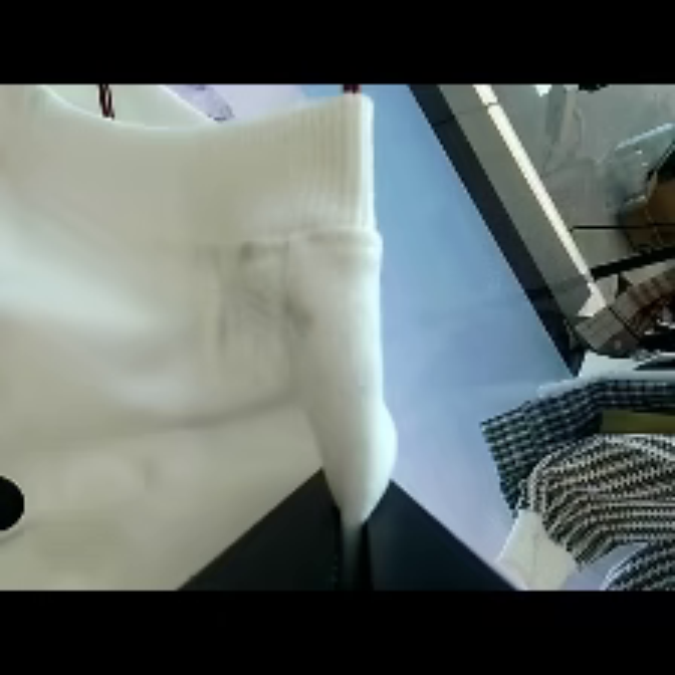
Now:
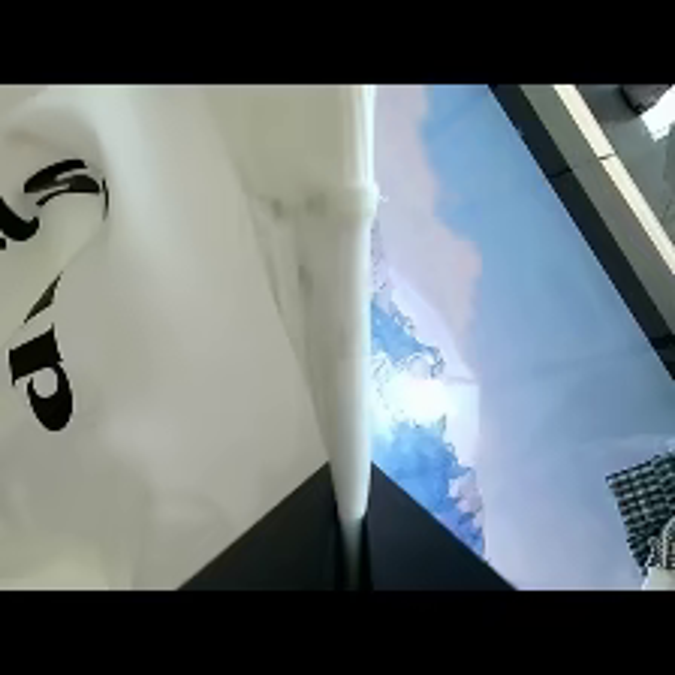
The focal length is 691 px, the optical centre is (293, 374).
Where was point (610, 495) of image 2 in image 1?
[483, 441]
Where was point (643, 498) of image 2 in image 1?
[513, 444]
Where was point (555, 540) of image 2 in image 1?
[432, 486]
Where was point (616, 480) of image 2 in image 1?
[489, 426]
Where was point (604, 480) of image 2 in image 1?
[478, 426]
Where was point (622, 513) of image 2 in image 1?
[494, 458]
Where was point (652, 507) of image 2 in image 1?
[522, 452]
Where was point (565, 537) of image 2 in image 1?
[441, 483]
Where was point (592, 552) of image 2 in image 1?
[466, 496]
